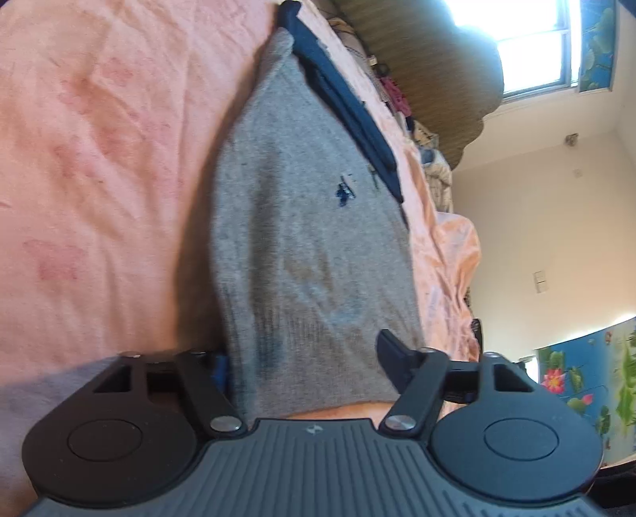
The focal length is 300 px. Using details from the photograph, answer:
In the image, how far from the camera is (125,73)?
108mm

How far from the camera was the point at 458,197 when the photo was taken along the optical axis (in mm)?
2360

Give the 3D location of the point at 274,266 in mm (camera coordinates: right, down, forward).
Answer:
(-23, 2, 176)

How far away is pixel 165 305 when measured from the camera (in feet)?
0.378

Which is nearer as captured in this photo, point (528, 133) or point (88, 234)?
point (88, 234)

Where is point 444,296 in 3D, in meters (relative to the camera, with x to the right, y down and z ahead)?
(0.347, 0.086, 0.731)

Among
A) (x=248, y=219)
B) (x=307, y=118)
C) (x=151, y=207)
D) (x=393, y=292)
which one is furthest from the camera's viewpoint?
(x=393, y=292)

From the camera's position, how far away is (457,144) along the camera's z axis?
1.973 meters

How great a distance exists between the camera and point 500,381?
78 millimetres

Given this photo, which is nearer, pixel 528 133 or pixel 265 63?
pixel 265 63

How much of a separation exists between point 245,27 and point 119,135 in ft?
0.715

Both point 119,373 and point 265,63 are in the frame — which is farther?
point 265,63

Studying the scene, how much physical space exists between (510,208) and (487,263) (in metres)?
0.519

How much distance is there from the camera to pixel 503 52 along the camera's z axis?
47.17 inches

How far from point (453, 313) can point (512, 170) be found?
2.163 meters

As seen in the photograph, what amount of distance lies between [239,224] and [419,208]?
28.89 inches

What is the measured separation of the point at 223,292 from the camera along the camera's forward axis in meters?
0.132

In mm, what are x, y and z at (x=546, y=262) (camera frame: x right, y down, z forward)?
(1865, -14, 1833)

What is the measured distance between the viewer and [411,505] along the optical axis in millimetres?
36

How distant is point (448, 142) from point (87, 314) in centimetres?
237.9

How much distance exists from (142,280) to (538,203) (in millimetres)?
2742

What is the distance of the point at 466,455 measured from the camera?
0.045 meters

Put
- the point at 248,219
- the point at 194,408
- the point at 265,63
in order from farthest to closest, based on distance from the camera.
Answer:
the point at 265,63
the point at 248,219
the point at 194,408
